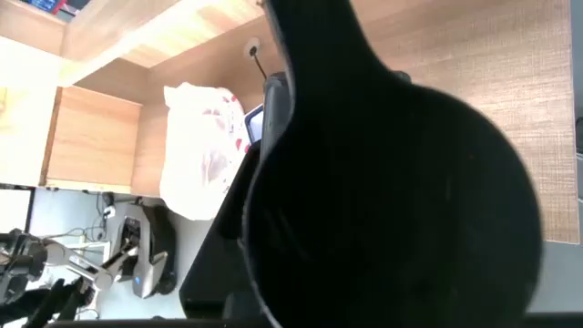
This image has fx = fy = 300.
**Question:** So how far away from us is the point at 236,112 in this picture? Don't use digits.
**Answer:** sixty-eight centimetres

**Question:** So how far away from us is the point at 171,55 in this picture? Don't use digits.
**Answer:** ninety-nine centimetres

**Question:** So how far away from us is the point at 119,276 in this picture? Don't use digits.
**Answer:** two hundred thirty-two centimetres

**Question:** So how far away from us is the point at 510,109 in this picture? Don't use digits.
**Answer:** thirty-nine centimetres

